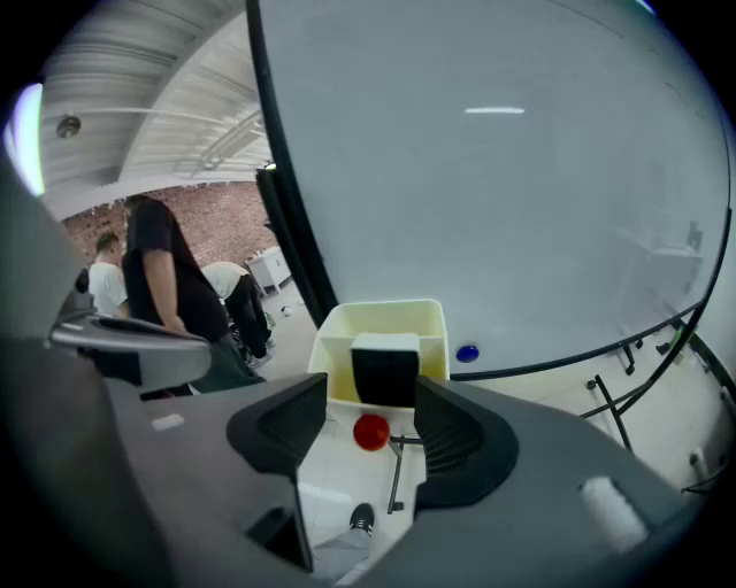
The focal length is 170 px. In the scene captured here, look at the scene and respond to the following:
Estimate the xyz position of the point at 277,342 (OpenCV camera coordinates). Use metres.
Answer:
(-1.094, 0.625, 1.905)

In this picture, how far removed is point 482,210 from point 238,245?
4.484m

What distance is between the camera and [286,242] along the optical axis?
0.167 meters

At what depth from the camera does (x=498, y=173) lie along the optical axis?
0.098 m

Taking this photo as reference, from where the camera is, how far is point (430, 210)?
0.420 ft

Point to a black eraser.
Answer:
(385, 376)

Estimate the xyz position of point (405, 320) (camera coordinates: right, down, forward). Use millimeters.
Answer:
(38, 31, 176)

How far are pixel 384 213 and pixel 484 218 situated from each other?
3.25 inches

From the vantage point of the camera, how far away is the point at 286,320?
2.259 meters

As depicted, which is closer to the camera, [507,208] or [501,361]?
[507,208]

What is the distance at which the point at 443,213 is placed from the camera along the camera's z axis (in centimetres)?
12.6

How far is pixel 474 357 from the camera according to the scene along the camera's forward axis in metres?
0.191

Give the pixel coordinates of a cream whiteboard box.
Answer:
(378, 309)

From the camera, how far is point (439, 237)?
0.136 m

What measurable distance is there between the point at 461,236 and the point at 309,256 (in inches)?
5.82

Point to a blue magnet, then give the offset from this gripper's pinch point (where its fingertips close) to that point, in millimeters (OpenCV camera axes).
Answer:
(465, 354), offset (127, 26, 86)

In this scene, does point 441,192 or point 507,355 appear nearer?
point 441,192

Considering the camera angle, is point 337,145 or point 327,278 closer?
point 337,145

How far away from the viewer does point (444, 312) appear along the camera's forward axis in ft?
0.561

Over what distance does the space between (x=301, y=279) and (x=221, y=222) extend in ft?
14.472
